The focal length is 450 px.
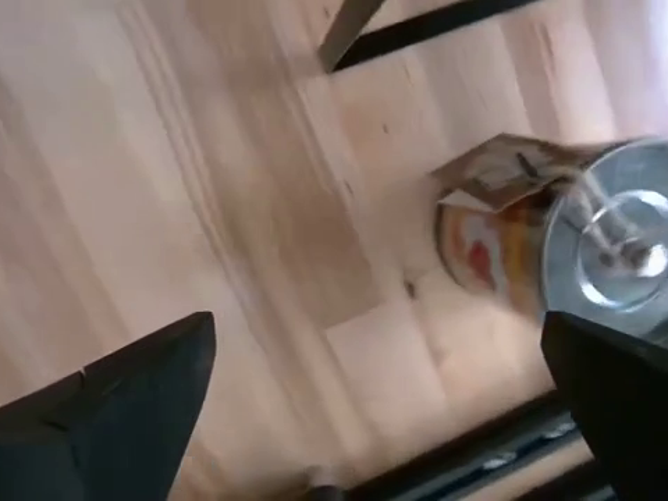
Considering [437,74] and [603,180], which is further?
[437,74]

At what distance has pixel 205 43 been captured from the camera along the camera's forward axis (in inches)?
7.85

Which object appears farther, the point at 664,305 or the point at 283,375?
the point at 283,375

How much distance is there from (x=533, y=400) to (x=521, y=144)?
0.517ft

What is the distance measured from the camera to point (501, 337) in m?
0.247

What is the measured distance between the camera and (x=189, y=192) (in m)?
0.209

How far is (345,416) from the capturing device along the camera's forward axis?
240mm

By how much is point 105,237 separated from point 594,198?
198 mm

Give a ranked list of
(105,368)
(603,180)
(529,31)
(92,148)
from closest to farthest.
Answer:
(105,368) → (603,180) → (92,148) → (529,31)

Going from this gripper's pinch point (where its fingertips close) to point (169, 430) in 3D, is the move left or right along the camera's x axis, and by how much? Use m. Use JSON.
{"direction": "left", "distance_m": 0.044}

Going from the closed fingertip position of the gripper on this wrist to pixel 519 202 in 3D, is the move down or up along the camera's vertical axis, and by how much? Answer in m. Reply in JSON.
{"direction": "up", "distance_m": 0.034}

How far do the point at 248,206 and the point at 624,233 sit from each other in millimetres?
153

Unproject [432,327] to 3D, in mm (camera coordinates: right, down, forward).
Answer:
(52, 41, 240)

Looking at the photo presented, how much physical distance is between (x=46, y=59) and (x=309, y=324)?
0.165 meters

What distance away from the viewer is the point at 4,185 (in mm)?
197

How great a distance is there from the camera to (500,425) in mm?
252

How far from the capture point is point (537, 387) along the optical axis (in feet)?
0.841

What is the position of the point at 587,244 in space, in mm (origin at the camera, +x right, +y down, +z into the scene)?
(83, -2, 144)

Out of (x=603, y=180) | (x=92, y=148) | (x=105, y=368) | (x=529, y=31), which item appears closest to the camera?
(x=105, y=368)

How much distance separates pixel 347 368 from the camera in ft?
0.774

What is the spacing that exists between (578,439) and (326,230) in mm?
179

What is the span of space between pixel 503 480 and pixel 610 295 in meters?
0.154

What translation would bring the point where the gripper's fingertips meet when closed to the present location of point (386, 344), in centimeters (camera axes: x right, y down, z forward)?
(1.4, 3.1, 12.8)

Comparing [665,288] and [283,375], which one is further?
[283,375]

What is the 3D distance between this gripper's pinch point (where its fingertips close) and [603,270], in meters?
0.087

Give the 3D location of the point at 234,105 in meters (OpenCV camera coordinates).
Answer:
(-0.045, -0.066, 0.206)

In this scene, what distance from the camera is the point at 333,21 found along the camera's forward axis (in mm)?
205
